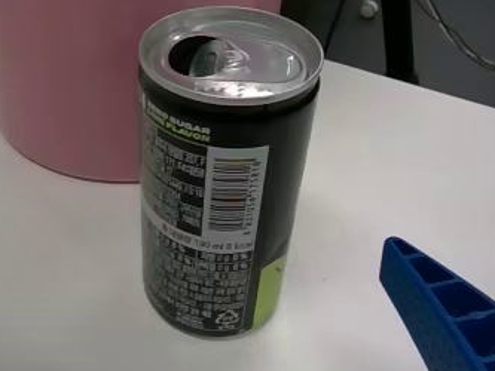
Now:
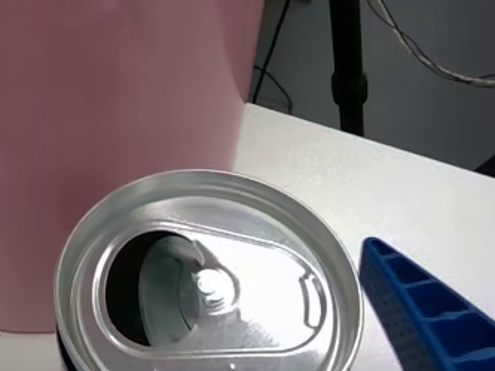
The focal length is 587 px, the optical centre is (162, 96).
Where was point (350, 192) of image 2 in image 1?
[366, 110]
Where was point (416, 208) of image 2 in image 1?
[421, 123]
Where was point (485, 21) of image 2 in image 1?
out of view
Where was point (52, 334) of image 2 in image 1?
[124, 184]
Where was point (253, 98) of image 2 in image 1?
hidden
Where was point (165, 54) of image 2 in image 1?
out of view
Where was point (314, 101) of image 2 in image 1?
hidden
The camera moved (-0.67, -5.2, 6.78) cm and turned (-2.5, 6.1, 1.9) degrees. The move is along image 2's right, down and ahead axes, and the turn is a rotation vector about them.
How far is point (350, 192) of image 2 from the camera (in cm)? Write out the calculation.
Match in image 1: (366, 110)
Lens distortion: small
Without the rotation = (366, 110) rotated by (2.5, -6.1, -1.9) degrees = (298, 79)
Parallax in y = 79 − 192 = -113 px
Pixels from centre = 79 − 96 = -17 px
Depth = (focal length × move down − pixels from centre × move ahead) / parallax = (587 × (-5.2) − (-17) × 6.78) / (-113) = (-3052.4 − (-115.26)) / (-113) = -2937.14 / (-113) = 26.0 cm
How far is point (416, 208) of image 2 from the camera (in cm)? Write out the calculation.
Match in image 1: (421, 123)
Lens distortion: small
Without the rotation = (421, 123) rotated by (2.5, -6.1, -1.9) degrees = (350, 90)
Parallax in y = 90 − 208 = -118 px
Pixels from centre = 90 − 96 = -6 px
Depth = (focal length × move down − pixels from centre × move ahead) / parallax = (587 × (-5.2) − (-6) × 6.78) / (-118) = (-3052.4 − (-40.68)) / (-118) = -3011.72 / (-118) = 25.5 cm
